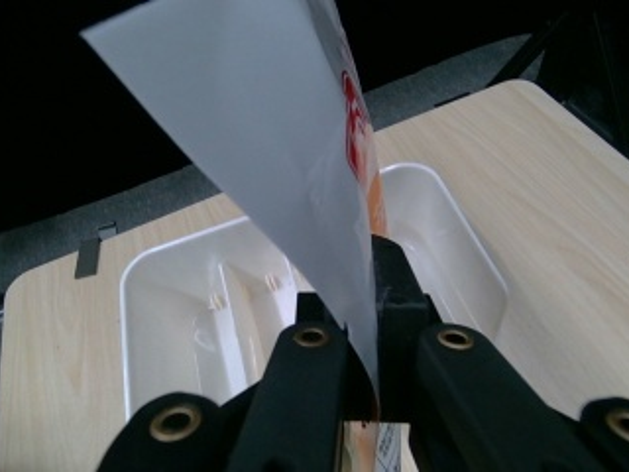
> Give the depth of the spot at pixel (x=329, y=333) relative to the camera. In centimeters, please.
7.2 centimeters
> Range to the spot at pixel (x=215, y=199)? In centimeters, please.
44.9 centimeters
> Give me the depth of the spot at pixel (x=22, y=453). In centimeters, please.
33.5 centimeters
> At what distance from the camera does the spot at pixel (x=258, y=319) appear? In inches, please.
14.1 inches
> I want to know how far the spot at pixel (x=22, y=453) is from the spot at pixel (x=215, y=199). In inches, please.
10.6 inches
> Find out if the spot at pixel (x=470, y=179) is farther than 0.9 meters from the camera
no
